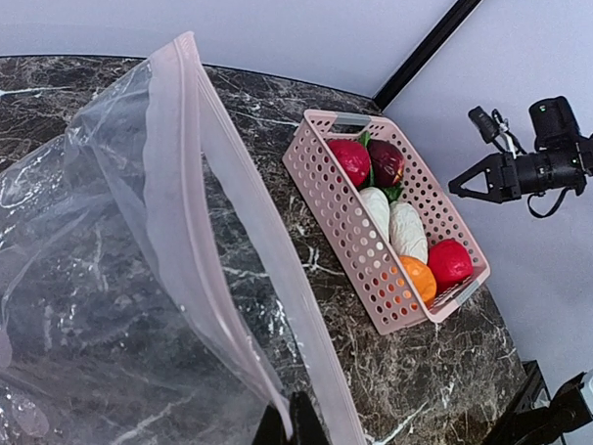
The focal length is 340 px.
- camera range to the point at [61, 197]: 0.27 m
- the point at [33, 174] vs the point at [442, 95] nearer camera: the point at [33, 174]
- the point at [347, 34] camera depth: 0.60 m
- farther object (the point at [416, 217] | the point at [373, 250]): the point at [416, 217]
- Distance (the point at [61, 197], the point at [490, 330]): 0.66 m
